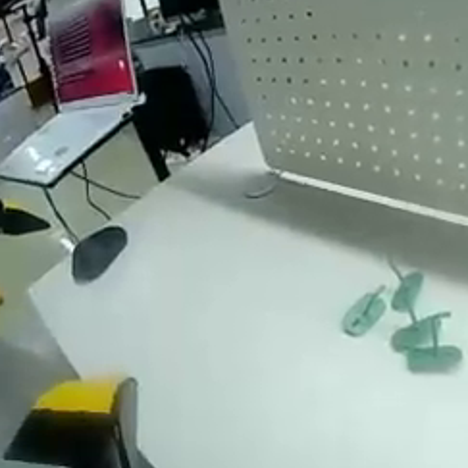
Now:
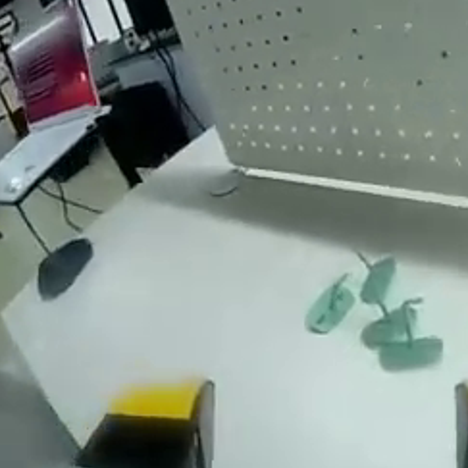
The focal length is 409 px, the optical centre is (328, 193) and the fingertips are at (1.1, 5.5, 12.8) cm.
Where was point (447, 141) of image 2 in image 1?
out of view
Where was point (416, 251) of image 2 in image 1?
[443, 267]
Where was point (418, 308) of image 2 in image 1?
[445, 320]
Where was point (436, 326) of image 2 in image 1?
[455, 337]
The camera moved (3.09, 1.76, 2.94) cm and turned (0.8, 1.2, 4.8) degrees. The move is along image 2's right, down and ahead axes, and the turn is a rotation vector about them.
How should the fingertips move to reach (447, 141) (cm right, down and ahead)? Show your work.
Match in image 1: out of view, so can't triangulate
Depth by eye ≈ 34.9 cm
Right of the camera ≈ 10.5 cm
Down from the camera ≈ -4.6 cm
From the fingertips = (right, down, depth) - fingertips = (10.5, -4.6, 34.9) - (1.1, 5.5, 12.8) = (9.4, -10.1, 22.1) cm
Between the fingers? no
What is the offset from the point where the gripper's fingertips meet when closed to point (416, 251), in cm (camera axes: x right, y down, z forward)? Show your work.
Match in image 1: (443, 267)
Lens distortion: too large to triangulate
Depth by eye ≈ 35.1 cm
Right of the camera ≈ 7.8 cm
Down from the camera ≈ 5.0 cm
From the fingertips = (right, down, depth) - fingertips = (7.8, 5.0, 35.1) - (1.1, 5.5, 12.8) = (6.7, -0.5, 22.3) cm
Between the fingers? no
